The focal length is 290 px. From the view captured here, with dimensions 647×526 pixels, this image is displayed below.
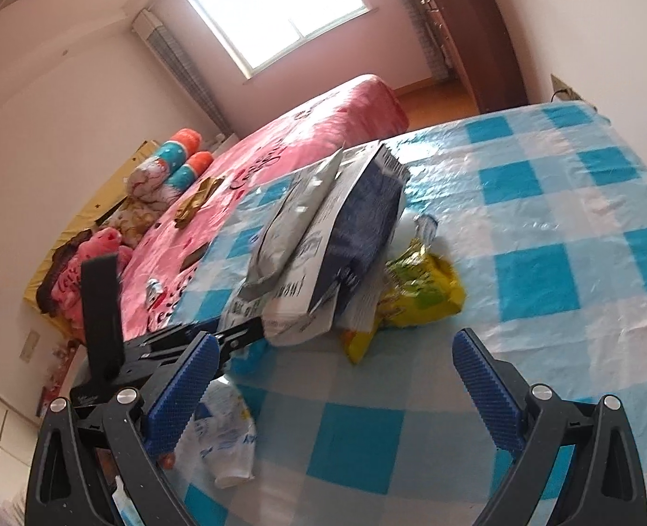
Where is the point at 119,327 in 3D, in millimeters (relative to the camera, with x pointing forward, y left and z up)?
(155, 138, -44)

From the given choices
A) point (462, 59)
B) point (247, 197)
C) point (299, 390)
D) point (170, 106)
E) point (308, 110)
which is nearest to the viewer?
point (299, 390)

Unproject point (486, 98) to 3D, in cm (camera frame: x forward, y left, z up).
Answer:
(116.2, -84.9, 86.7)

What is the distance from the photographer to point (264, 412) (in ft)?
0.663

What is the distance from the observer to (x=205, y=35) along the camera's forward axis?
210.3cm

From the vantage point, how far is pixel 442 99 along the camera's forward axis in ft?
5.717

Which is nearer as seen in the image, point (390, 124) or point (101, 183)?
point (390, 124)

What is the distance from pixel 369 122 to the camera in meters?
1.128

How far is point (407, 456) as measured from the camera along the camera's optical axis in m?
0.132

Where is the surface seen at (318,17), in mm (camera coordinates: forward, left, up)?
(1910, 80, 2216)

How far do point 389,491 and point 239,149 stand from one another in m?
1.976

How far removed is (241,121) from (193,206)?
213.2 centimetres

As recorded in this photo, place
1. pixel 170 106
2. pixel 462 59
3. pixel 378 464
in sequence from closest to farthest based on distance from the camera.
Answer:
1. pixel 378 464
2. pixel 462 59
3. pixel 170 106

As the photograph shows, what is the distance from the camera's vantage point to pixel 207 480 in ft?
0.579

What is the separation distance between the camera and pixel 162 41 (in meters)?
2.031

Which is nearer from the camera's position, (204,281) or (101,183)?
(204,281)

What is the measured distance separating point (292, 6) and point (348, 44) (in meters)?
0.694

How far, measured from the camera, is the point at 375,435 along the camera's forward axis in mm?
151

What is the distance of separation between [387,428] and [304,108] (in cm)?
172.6

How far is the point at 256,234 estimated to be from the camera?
1.321 ft

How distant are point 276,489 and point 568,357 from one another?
7.97 inches

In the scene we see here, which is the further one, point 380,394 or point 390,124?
point 390,124

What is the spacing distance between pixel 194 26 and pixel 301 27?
116.9 centimetres
